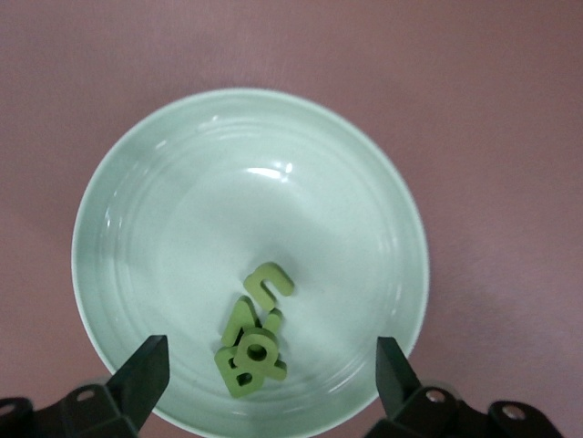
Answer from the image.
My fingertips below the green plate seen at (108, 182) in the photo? yes
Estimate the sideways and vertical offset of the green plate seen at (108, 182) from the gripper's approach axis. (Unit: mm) 95 millimeters to the left and 81 millimeters up
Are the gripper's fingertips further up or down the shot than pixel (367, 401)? up
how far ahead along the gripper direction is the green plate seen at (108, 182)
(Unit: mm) 41 millimeters
